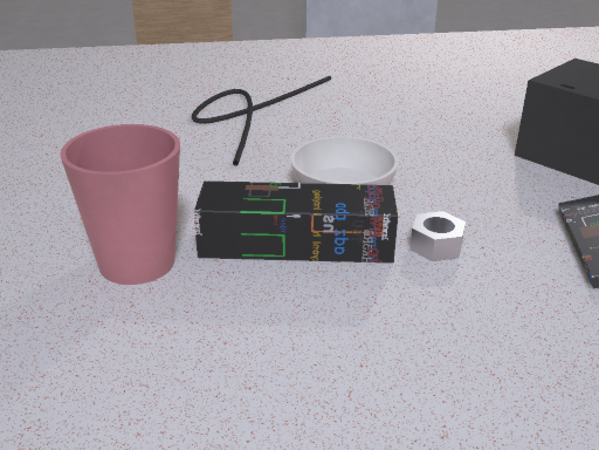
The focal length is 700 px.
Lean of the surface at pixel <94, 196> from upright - 7 degrees
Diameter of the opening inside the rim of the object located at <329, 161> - 7.4 cm
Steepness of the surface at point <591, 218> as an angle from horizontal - 18 degrees
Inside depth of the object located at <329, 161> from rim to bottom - 2.2 cm
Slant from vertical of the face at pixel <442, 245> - 1 degree
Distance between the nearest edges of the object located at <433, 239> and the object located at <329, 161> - 4.2 cm
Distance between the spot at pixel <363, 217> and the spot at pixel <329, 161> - 13.5 cm
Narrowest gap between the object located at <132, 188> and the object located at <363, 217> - 1.0 cm
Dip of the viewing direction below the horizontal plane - 32 degrees
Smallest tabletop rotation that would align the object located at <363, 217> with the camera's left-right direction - 2 degrees
